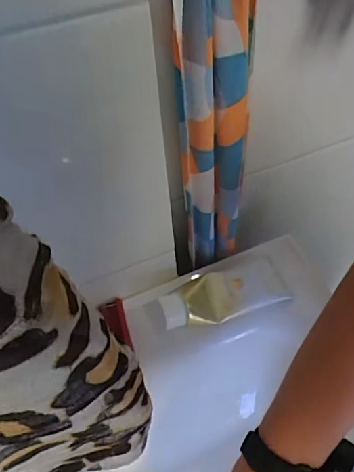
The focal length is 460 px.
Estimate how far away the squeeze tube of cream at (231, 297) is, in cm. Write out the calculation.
Edges: (162, 312), (281, 278)
Physical span ≈ 16.2 cm
Apparent span = √((281 − 162)² + (312 − 278)²) = 124 px
Depth = focal length × physical span / apparent span = 460 × 16.2 / 124 = 60.1 cm
